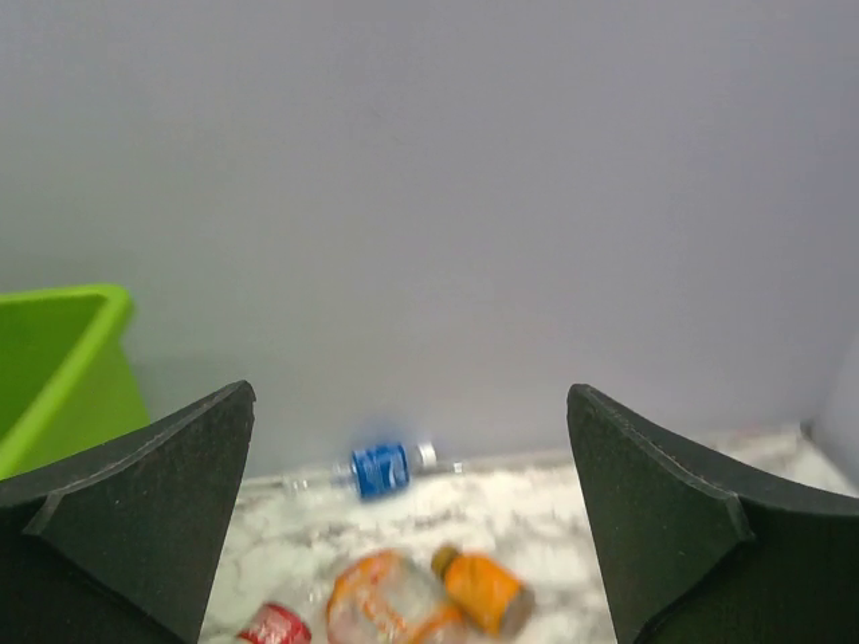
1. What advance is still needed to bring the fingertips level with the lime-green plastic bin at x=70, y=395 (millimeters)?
~112 mm
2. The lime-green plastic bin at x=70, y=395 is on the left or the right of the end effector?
left
